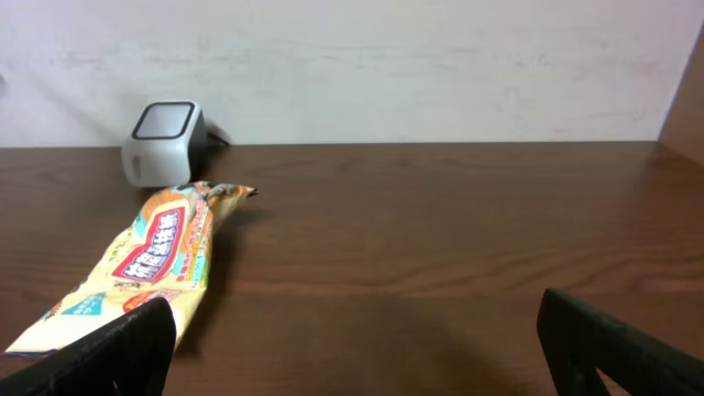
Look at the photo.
1. How far to the left or right of where the gripper is pointing is the snack bag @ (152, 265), in centimeters? Leave out the unit. Use signs: + is left.
17.0
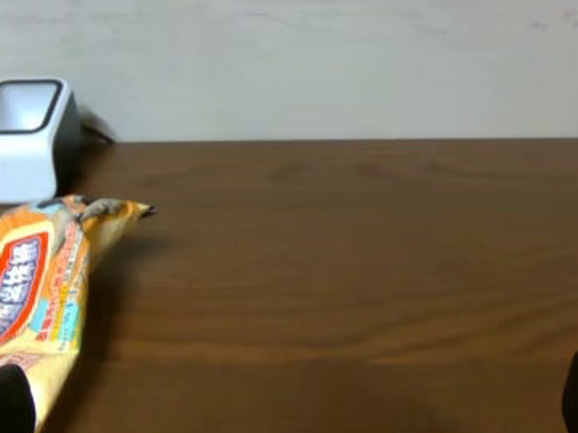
2. How far to the left or right of where the gripper is pointing is the snack bag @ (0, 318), in centimeters? Leave out the unit. Positive means left.
17.0
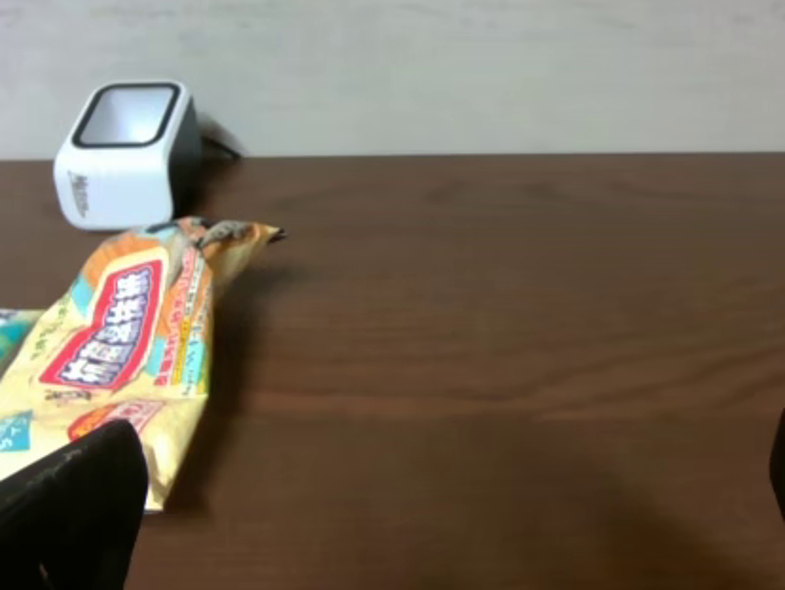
3. How far to the left or right of where the gripper is pointing is the snack bag @ (112, 363), in centimeters? Leave out the unit. Use signs: + is left.
16.8
